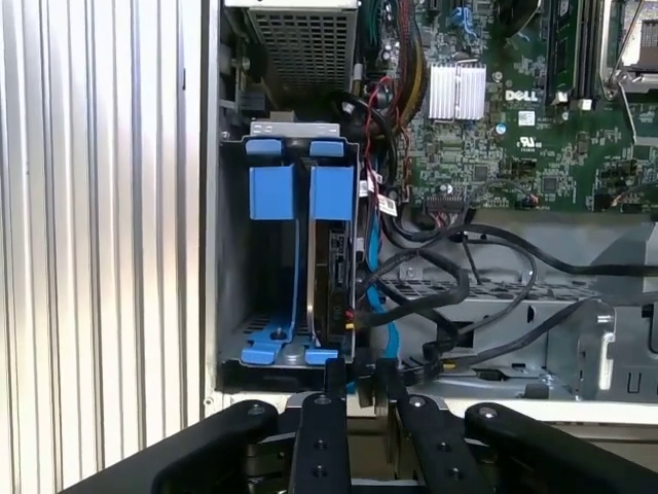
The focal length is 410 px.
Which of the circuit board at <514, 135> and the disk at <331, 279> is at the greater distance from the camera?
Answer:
the circuit board
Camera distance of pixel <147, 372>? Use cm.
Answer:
36.3 centimeters
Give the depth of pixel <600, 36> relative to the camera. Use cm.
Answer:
32.0 centimeters
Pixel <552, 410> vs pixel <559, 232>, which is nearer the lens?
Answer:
pixel <552, 410>
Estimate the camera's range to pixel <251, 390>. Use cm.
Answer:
19.7 centimeters
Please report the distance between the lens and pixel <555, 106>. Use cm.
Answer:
33.0 centimeters
